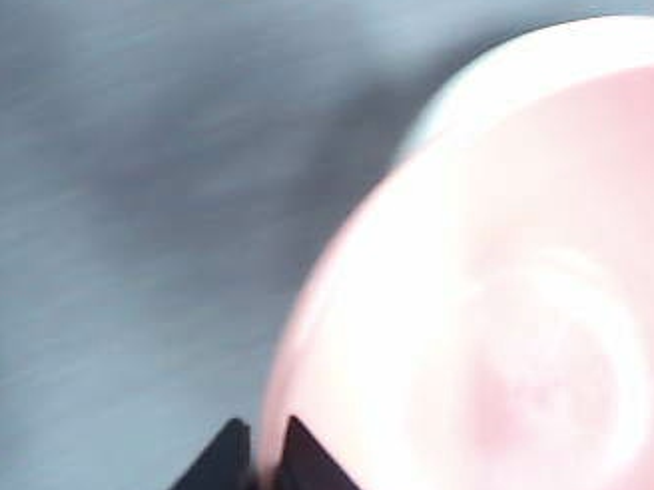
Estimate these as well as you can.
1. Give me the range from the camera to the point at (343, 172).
13 inches
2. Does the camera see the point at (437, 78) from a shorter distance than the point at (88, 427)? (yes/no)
no
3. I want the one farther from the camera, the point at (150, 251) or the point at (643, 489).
the point at (150, 251)
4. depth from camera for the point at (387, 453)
6 inches
